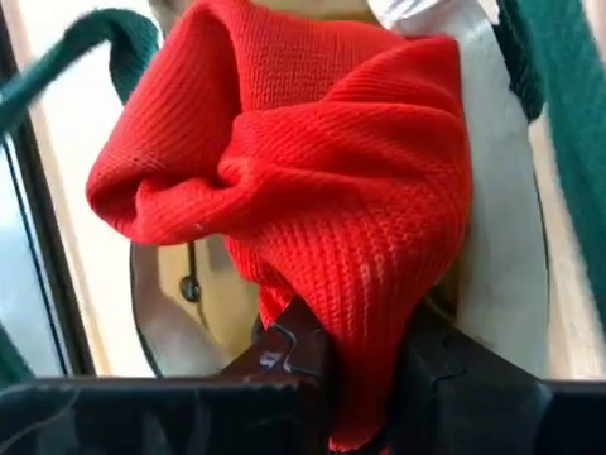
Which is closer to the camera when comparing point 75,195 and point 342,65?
point 342,65

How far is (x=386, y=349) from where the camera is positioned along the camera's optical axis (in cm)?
7.3

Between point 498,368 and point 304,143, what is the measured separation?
0.057 meters

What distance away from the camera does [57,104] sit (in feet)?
1.206

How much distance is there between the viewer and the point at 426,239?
0.273 ft

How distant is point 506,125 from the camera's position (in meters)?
0.160

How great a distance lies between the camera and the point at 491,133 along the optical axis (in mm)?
161

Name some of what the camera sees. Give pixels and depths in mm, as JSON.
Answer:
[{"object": "red glove", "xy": [311, 190], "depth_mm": 85}]

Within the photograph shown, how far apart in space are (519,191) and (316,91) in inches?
4.21

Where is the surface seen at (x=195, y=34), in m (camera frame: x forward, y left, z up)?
(0.104, 0.027, 0.049)

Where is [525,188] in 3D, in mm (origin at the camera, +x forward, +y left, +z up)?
(164, -91, 16)

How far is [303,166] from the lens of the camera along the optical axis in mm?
90

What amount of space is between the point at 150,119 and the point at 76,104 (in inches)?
12.45

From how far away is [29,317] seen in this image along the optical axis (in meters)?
0.429

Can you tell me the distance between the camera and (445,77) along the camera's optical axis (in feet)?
0.342

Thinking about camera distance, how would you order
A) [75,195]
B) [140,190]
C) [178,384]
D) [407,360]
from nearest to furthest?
[178,384] < [407,360] < [140,190] < [75,195]

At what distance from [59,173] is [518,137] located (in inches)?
14.90

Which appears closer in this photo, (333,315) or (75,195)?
(333,315)
